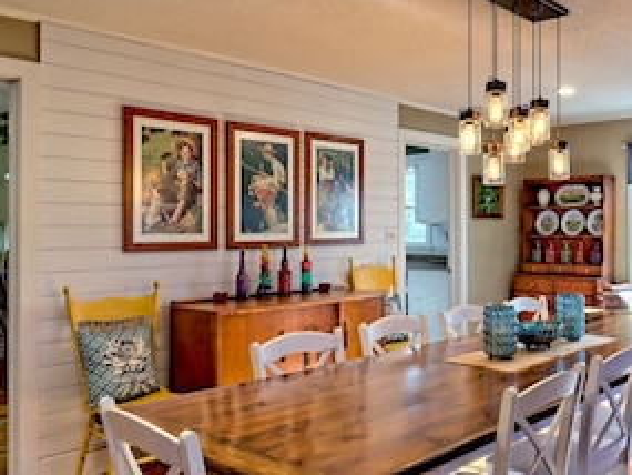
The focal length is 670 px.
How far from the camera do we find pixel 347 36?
365 cm

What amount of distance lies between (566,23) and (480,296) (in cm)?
353

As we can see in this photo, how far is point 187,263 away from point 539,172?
3.92 metres

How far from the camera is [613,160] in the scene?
595 centimetres

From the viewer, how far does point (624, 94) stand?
4.87 m

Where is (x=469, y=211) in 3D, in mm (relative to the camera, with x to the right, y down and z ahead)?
(1441, -238, 6098)

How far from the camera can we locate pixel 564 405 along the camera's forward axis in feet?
6.38

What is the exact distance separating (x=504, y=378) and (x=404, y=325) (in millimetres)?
885

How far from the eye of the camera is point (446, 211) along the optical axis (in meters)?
6.41

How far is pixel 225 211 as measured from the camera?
173 inches

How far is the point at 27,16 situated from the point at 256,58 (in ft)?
4.04

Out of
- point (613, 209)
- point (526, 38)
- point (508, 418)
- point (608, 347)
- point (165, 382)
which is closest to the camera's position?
point (508, 418)

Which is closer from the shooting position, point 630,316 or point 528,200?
point 630,316

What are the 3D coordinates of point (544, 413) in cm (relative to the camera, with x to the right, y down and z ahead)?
(70, 54, 197)

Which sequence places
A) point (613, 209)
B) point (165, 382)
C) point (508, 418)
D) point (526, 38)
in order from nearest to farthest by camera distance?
1. point (508, 418)
2. point (526, 38)
3. point (165, 382)
4. point (613, 209)

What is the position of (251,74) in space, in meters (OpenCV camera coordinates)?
(-0.38, -1.06, 4.47)

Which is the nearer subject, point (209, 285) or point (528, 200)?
point (209, 285)

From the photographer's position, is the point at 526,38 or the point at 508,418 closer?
the point at 508,418

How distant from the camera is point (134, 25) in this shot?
3696 mm

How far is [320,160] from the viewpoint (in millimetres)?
4841

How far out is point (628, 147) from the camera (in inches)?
227

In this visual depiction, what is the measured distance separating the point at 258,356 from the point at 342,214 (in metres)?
2.43

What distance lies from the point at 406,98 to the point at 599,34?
2.15 metres
